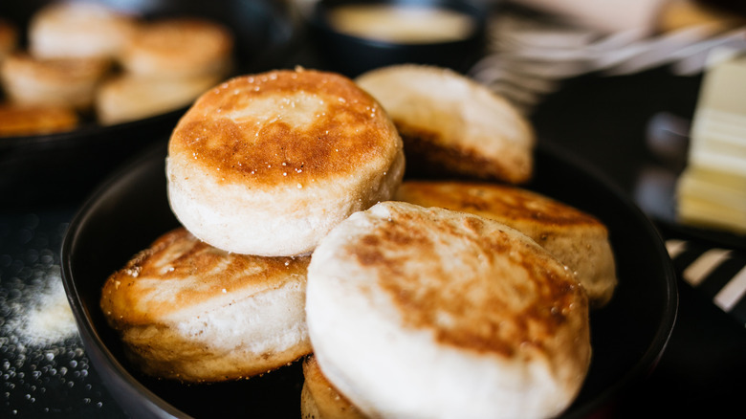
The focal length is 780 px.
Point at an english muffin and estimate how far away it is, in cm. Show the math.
Location: (279, 161)
Endpoints: (168, 187), (398, 134)
Size in the image = sqrt((398 - 168)^2 + (187 - 134)^2) = 236 px
True size: about 8.4 cm
Distance from the camera = focal length * true size / size in the image = 780 * 8.4 / 236 = 27.8 cm
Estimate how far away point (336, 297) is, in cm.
23.7
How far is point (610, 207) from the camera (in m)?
0.339
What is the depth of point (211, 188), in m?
0.270
